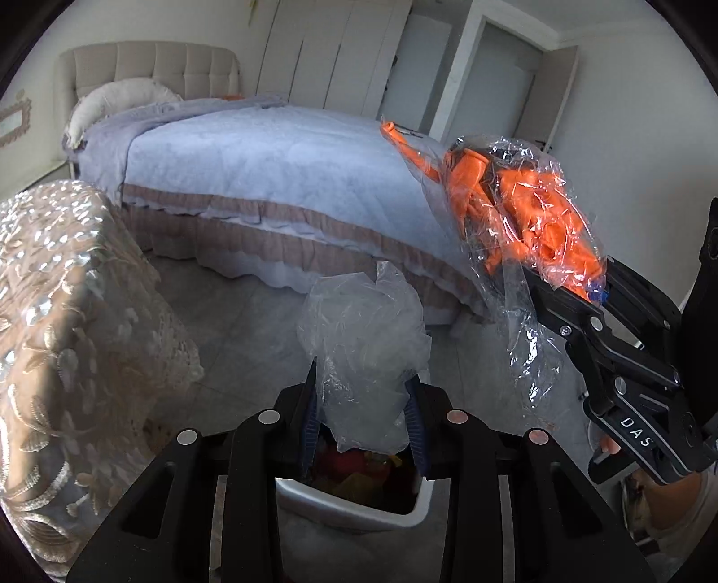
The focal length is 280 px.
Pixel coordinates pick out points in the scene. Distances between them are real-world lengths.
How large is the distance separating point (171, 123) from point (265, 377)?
1.047m

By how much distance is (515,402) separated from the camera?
2.558 ft

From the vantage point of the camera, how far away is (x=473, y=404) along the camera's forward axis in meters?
0.749

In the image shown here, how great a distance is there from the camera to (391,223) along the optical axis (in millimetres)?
699

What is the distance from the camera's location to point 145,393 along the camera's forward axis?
0.207 meters

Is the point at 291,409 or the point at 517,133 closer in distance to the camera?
the point at 291,409

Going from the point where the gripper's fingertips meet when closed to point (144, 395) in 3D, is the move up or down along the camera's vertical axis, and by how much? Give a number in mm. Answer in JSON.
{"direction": "down", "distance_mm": 65}

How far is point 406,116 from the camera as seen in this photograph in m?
3.291

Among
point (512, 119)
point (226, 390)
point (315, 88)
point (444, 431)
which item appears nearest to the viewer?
point (444, 431)

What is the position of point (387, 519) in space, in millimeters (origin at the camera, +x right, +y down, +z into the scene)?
(33, 263, 255)

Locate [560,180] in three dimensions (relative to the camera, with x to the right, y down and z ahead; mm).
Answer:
(90, -54, 91)

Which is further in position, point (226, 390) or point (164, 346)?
point (226, 390)

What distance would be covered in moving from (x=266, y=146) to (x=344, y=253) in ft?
1.265

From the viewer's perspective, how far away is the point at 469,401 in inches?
29.76

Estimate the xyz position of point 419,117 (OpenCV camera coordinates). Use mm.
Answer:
(882, -2713, 3376)

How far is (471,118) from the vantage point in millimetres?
2848

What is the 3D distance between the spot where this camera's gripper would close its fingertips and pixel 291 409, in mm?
52

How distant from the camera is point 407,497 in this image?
0.324 m

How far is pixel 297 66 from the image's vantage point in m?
2.240

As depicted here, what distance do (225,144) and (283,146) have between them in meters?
0.182

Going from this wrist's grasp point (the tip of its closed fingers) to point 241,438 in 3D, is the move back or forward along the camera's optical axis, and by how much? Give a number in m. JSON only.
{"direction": "back", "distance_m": 0.065}

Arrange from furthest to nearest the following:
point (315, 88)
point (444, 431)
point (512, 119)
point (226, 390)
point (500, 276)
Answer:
point (512, 119) → point (315, 88) → point (226, 390) → point (500, 276) → point (444, 431)

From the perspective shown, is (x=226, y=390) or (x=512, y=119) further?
(x=512, y=119)

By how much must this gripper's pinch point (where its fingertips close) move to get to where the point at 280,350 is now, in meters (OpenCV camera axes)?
(-0.222, 0.105, 0.615)

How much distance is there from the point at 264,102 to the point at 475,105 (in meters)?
2.722

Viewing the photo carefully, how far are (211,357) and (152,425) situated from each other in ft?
0.923

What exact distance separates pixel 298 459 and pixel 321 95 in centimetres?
340.0
